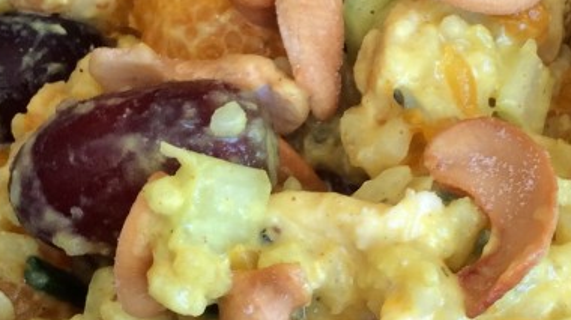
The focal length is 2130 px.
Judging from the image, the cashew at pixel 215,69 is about two centimetres long.
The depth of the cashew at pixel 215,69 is twenty-two centimetres.
